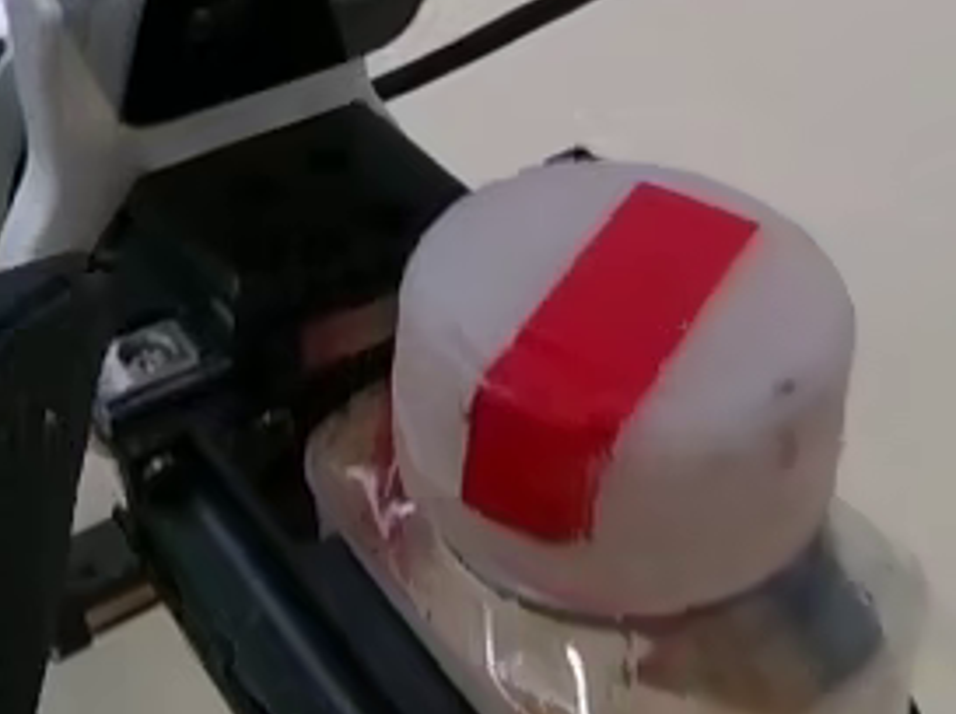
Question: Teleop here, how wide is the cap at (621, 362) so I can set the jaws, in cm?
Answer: 3.9 centimeters.

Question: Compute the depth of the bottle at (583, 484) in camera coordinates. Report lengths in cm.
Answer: 11.3 centimeters.

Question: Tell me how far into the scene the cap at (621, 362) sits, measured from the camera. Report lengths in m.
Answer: 0.114 meters.

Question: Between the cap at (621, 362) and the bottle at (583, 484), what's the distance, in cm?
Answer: 1.0 centimeters.

